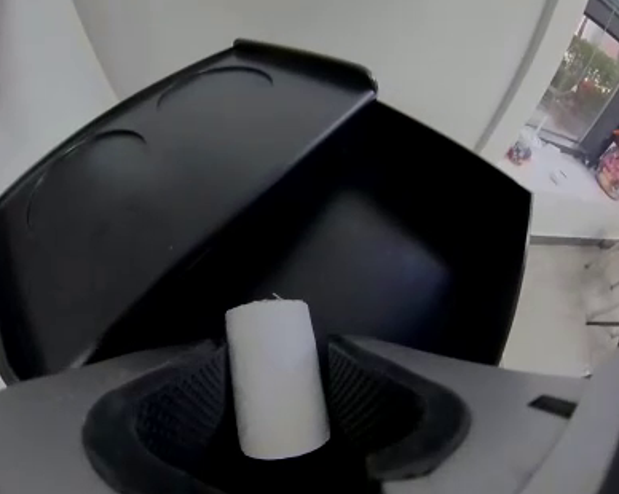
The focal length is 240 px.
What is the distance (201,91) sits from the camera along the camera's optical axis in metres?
0.14

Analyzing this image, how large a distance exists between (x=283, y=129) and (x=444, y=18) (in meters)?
0.50

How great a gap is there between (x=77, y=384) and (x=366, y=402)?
0.08 metres

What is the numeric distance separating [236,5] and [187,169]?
0.46 metres

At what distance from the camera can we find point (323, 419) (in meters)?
0.09

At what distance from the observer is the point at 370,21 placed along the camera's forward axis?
33.7 cm

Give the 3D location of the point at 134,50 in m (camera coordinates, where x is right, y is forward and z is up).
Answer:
(-0.388, 0.348, 0.444)

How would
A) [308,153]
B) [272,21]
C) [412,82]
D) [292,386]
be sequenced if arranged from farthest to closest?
[412,82] > [272,21] > [308,153] > [292,386]

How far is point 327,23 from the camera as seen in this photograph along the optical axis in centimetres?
34.2

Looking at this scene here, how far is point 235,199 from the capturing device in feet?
0.32

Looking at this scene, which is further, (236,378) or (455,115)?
(455,115)

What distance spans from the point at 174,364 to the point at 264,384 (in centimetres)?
3.7

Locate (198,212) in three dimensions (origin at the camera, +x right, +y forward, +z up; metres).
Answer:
(-0.047, 0.094, 0.014)

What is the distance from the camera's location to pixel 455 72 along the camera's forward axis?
408mm

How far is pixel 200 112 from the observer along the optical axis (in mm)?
123

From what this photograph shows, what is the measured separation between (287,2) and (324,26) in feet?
0.27

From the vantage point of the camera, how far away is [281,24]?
34.2 cm

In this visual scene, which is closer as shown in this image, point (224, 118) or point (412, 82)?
point (224, 118)

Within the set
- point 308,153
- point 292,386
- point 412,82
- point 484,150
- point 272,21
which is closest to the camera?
point 292,386

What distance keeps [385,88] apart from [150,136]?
51.3cm

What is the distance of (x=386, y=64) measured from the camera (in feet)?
1.34

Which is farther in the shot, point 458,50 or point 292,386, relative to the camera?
point 458,50

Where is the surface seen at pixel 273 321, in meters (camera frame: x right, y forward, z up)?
(-0.014, 0.096, -0.030)
